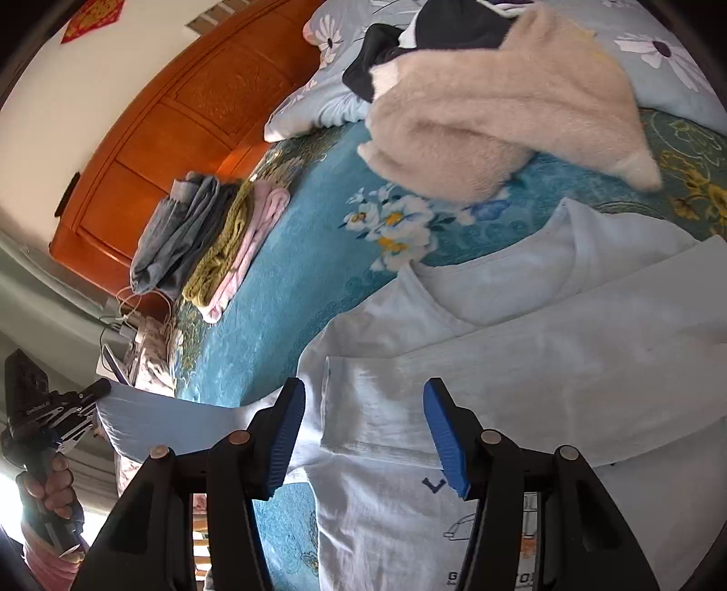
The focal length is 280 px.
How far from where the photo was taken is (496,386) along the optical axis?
6.24 inches

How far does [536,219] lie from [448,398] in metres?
0.184

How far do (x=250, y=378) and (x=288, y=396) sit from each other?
28.8cm

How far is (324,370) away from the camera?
0.234 metres

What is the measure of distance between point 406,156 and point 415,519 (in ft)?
1.039

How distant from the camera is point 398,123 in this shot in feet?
0.777

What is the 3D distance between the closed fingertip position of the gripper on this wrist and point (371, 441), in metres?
0.084

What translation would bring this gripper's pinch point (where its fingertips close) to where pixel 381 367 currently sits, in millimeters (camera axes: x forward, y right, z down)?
(87, 13, 5)

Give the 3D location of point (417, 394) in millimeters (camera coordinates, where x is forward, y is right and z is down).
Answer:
(189, 38, 57)

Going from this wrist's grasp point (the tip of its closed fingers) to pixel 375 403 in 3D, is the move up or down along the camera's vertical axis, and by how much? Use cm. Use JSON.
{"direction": "down", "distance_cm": 3.0}

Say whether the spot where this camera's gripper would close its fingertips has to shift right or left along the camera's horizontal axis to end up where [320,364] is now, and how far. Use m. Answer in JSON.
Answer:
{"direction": "left", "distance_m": 0.038}

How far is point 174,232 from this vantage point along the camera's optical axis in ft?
1.301

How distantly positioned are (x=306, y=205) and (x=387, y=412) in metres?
0.397

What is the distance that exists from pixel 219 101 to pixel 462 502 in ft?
3.919

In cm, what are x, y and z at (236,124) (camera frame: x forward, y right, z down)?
(77.6, -46.3, -69.5)

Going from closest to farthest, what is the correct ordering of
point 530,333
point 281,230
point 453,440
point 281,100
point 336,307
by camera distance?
point 453,440
point 530,333
point 336,307
point 281,230
point 281,100

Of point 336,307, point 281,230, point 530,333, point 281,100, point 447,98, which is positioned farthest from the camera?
point 281,100

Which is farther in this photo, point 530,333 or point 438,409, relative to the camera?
point 530,333

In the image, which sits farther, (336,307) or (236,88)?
(236,88)

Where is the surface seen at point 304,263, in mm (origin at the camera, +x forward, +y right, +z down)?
(388, -83, -71)

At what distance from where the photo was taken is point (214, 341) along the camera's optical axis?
47.9 centimetres

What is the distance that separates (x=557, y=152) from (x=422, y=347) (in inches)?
8.28

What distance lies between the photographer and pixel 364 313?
262 millimetres

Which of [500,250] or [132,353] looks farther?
[132,353]

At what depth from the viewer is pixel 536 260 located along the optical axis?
0.179m

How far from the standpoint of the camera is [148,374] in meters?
0.583

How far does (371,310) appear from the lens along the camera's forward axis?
259 mm
